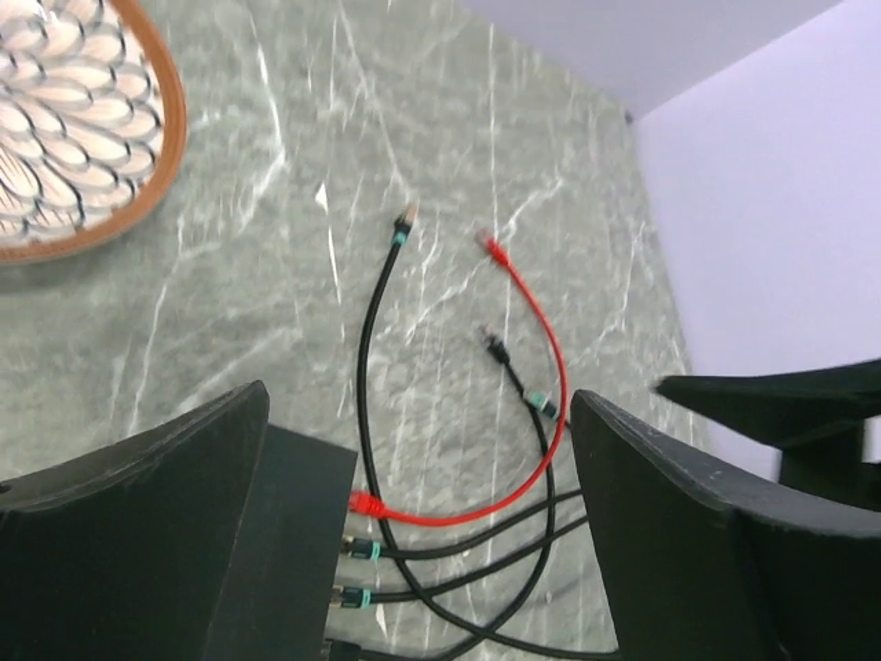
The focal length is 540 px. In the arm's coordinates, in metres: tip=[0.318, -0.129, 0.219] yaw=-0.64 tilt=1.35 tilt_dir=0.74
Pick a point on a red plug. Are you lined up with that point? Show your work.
Red plug: pixel (362, 503)
Spot straight below the gripper: (175, 473)
Offset right in the picture ~ 0.114 m
Offset up in the picture ~ -0.007 m
Picture right, in the arm's axes = (cos(yaw), sin(yaw)) = (cos(-0.64), sin(-0.64)) = (0.802, -0.597)
Picture up, in the arm's axes = (-sin(yaw), cos(yaw)) = (0.597, 0.802)
Move = offset right * picture right + offset up * picture up = 0.114 * (0.802, -0.597) + (-0.007) * (0.597, 0.802) = (0.087, -0.074) m
Goal = tip + move = (0.318, -0.129) + (0.087, -0.074) = (0.405, -0.203) m
Distance to move = sqrt(0.087**2 + (-0.074)**2) = 0.114 m
Lined up (within 0.02 m)? 0.114 >= 0.02, so no
